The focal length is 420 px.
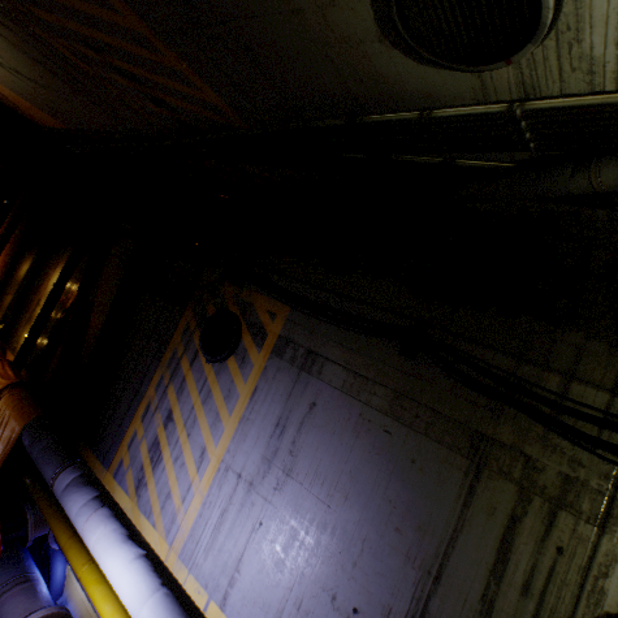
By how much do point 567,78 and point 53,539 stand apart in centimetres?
785

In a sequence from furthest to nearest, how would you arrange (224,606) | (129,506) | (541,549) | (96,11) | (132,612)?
(129,506) > (224,606) > (132,612) > (541,549) > (96,11)

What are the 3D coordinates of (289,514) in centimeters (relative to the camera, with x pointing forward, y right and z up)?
(513, -25, -240)

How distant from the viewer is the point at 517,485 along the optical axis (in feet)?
13.3

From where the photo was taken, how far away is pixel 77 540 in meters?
5.40

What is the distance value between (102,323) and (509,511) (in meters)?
7.60

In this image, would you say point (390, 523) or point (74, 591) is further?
point (74, 591)

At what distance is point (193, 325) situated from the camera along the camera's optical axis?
6.95 m

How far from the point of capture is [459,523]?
421cm

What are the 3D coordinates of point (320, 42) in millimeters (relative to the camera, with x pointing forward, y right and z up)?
(2669, 75, 1801)

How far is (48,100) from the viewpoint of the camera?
6.78 m

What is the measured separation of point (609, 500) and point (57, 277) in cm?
1039

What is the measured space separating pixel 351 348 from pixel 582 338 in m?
2.40

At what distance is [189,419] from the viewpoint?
638 centimetres

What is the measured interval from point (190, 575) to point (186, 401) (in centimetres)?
223

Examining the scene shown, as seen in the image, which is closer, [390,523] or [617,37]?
[617,37]

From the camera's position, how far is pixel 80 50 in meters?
4.31

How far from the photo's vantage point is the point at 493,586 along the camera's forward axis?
13.0 feet

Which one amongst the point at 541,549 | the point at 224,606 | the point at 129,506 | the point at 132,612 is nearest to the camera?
the point at 541,549

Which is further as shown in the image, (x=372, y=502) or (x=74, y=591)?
(x=74, y=591)

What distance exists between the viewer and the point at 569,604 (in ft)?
12.0

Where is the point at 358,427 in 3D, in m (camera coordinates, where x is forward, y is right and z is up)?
(4.99, 0.56, -1.35)

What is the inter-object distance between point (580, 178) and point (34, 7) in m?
5.06
